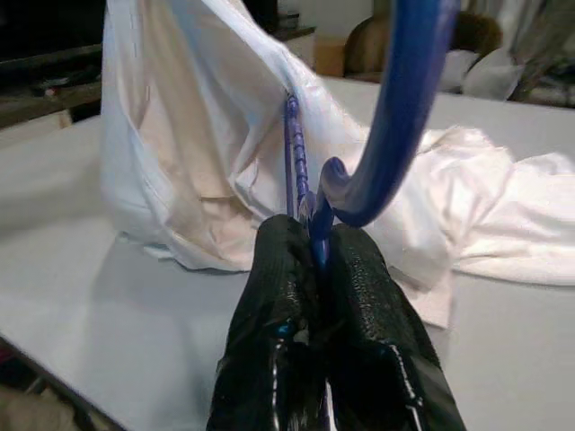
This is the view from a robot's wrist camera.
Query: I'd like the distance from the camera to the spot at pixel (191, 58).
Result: The camera sees the spot at pixel (191, 58) at a depth of 21.5 centimeters.
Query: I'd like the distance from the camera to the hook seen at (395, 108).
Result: The camera sees the hook seen at (395, 108) at a depth of 4.6 centimeters.
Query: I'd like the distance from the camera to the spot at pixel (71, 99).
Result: The camera sees the spot at pixel (71, 99) at a depth of 104.7 centimeters.
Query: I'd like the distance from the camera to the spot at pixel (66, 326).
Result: The camera sees the spot at pixel (66, 326) at a depth of 24.8 centimeters.
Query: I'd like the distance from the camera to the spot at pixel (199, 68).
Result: The camera sees the spot at pixel (199, 68) at a depth of 21.7 centimeters.
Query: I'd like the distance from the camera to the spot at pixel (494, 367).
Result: The camera sees the spot at pixel (494, 367) at a depth of 21.6 centimeters.
